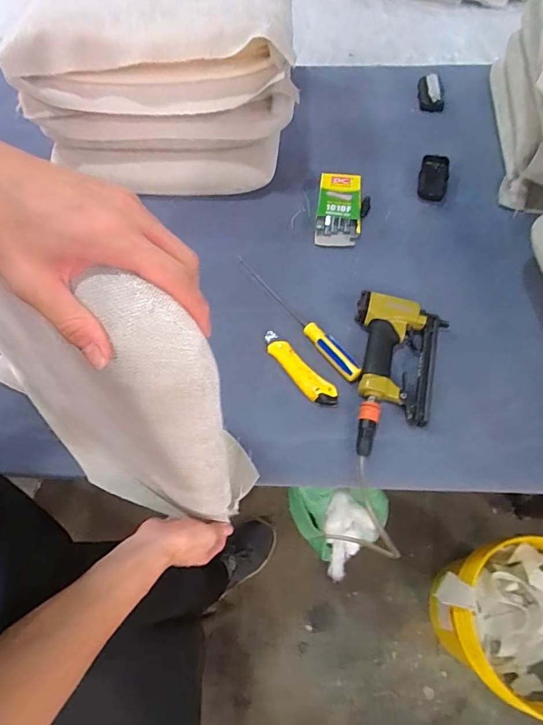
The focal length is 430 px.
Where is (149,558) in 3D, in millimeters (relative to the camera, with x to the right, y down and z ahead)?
(-135, 217, 474)

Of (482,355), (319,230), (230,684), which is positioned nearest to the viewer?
(482,355)

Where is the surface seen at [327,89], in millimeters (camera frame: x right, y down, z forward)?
(135, -661, 1038)

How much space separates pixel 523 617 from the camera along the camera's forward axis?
905 millimetres

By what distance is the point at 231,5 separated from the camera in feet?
2.228

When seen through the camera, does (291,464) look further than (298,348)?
No

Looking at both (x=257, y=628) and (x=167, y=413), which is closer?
(x=167, y=413)

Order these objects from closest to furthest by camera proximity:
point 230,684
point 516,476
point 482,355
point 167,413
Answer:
1. point 167,413
2. point 516,476
3. point 482,355
4. point 230,684

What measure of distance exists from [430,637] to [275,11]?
1458 millimetres

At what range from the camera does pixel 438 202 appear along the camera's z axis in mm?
818

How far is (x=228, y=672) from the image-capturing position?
1151mm

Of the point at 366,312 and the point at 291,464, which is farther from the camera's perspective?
the point at 366,312

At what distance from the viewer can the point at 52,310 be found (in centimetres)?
25.3

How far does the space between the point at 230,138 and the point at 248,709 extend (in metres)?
1.342

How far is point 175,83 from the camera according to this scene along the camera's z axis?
2.316 feet

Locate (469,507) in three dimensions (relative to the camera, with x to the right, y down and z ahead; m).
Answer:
(0.612, 0.450, 1.324)

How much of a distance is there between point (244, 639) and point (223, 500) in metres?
0.893

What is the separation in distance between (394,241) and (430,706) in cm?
114.8

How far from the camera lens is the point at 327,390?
2.058 ft

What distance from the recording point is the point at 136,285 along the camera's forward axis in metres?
0.260

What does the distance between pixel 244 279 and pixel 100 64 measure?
1.331 ft

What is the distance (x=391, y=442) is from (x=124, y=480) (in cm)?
38.0

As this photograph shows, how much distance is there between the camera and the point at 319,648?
1.163m
